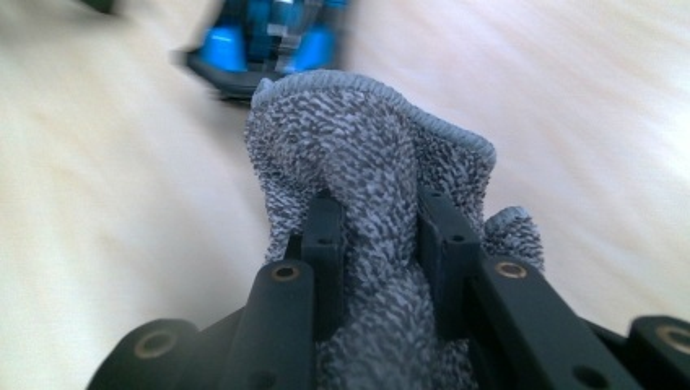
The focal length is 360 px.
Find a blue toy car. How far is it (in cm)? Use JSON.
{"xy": [269, 39], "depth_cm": 16.5}
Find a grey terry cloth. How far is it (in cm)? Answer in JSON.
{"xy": [340, 138], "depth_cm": 8.8}
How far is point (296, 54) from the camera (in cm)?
16.2
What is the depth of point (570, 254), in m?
0.143
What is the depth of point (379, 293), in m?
0.079
